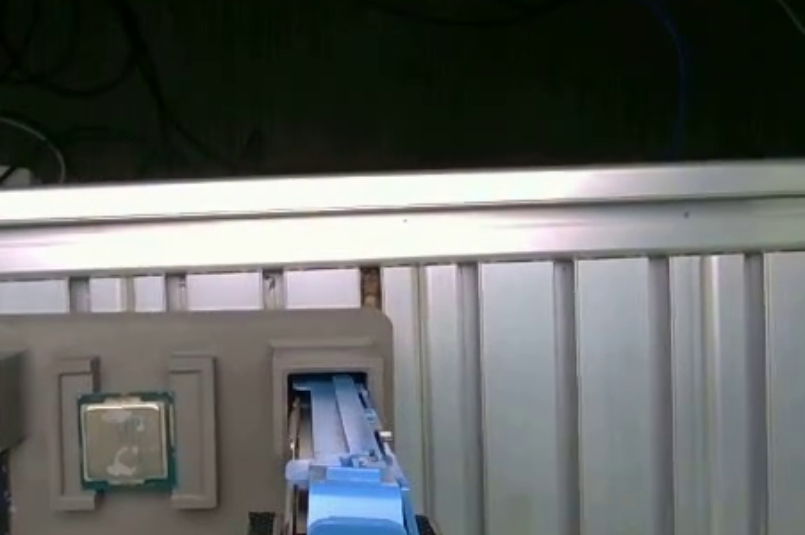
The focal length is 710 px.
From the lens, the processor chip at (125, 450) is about 27 centimeters away.
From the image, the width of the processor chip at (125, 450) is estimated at 3 centimeters.
